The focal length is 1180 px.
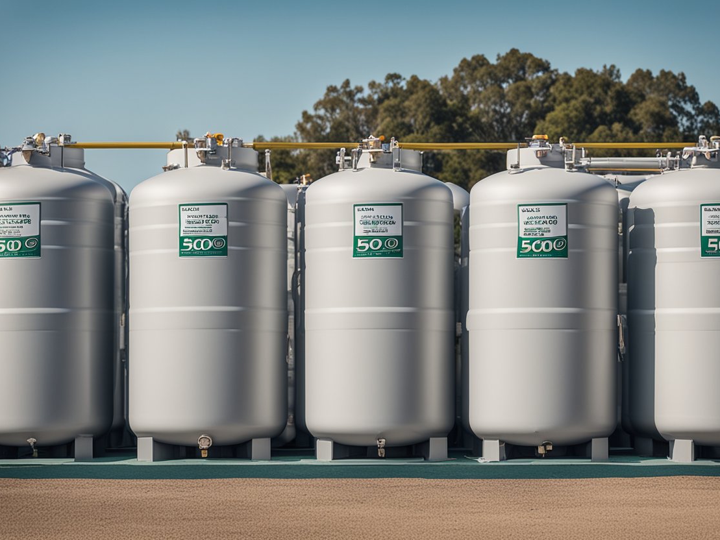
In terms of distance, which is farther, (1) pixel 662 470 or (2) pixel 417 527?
(1) pixel 662 470

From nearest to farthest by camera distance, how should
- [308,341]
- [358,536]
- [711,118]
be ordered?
[358,536], [308,341], [711,118]

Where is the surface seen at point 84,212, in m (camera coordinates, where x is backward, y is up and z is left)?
(-11.55, 0.56, 2.70)

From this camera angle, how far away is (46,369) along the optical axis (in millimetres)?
11339

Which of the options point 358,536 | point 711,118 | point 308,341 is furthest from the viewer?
point 711,118

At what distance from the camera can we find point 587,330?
11109 millimetres

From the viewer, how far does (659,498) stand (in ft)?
30.3

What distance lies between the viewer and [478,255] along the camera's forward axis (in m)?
11.3

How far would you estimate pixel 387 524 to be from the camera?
8.25 meters

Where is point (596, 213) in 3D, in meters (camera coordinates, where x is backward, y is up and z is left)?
(-11.16, 0.53, -2.23)

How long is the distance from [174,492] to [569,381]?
3840 millimetres

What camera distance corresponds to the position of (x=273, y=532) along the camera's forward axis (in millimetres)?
7973

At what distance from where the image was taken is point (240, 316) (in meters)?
11.2

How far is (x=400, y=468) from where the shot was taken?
1085cm

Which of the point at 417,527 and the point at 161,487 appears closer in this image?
the point at 417,527

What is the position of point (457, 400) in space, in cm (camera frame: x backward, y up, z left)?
(-1231, -136, -102)

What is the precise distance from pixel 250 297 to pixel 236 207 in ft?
2.85

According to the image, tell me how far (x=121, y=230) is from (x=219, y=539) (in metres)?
5.08

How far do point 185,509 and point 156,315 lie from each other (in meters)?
2.84

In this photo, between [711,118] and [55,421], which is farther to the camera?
[711,118]

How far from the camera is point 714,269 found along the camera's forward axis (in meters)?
11.0

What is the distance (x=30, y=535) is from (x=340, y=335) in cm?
397

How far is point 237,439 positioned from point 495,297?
2.80m
